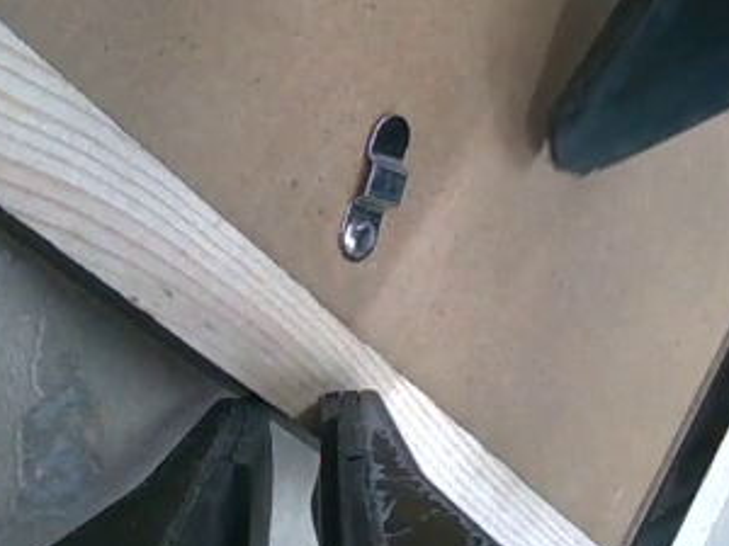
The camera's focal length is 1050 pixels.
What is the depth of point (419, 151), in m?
0.164
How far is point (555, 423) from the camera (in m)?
0.203
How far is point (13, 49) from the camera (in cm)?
11.5
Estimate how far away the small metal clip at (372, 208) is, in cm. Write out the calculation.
Real size: about 2.3 cm
Edges: (356, 260), (402, 116)
Size in pixels = sqrt((402 - 356)^2 + (260 - 116)^2) = 151 px
Distance = focal length * real size / size in pixels = 1050 * 2.3 / 151 = 16.0 cm
